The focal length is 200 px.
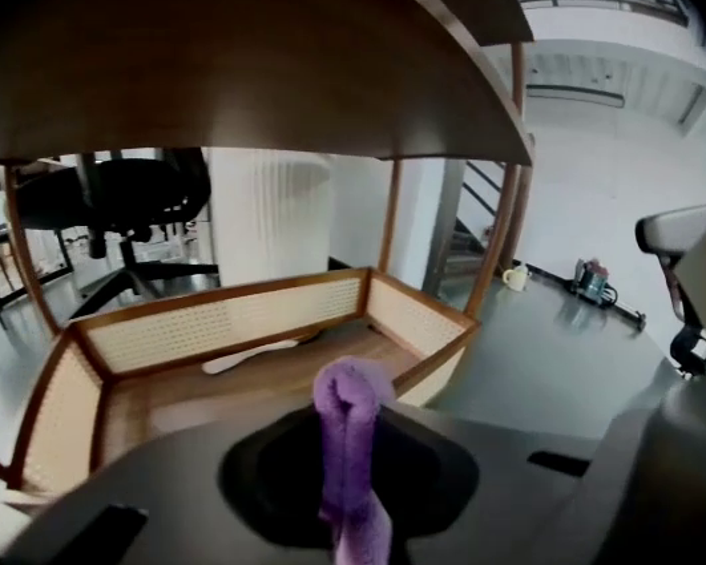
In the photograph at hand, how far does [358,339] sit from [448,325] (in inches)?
6.91

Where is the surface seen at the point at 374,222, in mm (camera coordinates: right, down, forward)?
(65, -182, 597)

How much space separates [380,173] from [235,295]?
1.674ft

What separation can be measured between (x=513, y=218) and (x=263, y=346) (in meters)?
1.684

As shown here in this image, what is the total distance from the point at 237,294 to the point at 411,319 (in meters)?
0.308

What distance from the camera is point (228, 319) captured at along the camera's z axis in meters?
0.280

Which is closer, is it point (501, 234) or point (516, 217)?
point (501, 234)

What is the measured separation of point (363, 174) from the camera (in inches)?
23.93

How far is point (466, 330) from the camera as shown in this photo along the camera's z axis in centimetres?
28.1

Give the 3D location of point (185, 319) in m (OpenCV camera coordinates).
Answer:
(-0.249, 0.052, 0.239)

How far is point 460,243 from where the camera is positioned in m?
1.349

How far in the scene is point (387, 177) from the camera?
0.536m

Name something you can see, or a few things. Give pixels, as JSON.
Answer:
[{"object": "office chair", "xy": [134, 208]}]

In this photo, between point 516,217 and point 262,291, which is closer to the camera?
point 262,291

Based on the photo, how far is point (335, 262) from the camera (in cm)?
75.1

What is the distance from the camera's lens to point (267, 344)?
1.078 ft

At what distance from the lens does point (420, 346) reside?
0.360 m

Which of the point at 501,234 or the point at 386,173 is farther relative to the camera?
the point at 386,173
